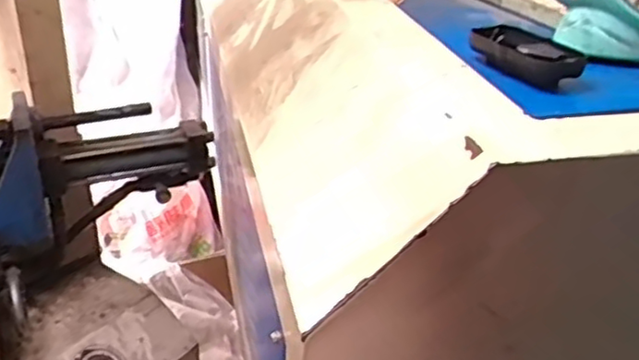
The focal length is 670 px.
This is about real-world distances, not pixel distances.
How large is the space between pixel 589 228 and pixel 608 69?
17.0 cm

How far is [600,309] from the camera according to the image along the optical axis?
616 mm

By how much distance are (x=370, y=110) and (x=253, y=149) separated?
0.682ft

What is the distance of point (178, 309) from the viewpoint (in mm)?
1884

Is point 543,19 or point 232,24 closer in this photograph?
point 543,19

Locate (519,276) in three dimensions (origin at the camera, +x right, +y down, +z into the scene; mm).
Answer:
(184, 89, 612)

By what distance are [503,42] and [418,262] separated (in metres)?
0.256

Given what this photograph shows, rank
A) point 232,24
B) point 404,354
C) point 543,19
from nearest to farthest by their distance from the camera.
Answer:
point 404,354 → point 543,19 → point 232,24

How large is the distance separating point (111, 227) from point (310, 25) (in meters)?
1.235

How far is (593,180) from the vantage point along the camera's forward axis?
487mm

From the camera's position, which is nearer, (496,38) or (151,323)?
(496,38)

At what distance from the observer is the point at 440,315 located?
485 millimetres

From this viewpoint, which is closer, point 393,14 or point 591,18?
point 591,18

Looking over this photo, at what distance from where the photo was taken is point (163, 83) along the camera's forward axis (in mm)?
2108

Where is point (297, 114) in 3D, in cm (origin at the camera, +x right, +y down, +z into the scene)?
(-2.4, -7.2, 72.2)

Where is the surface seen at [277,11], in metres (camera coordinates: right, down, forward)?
(-0.064, -0.255, 1.007)

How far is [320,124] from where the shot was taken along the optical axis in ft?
2.215

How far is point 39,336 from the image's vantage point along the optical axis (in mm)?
1078

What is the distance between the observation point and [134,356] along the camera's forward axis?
1107mm

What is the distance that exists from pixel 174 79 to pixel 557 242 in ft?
5.650

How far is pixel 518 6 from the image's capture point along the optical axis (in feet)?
2.647

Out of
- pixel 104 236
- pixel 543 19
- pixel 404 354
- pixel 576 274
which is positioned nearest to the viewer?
pixel 404 354

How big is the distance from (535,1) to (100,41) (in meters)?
1.734
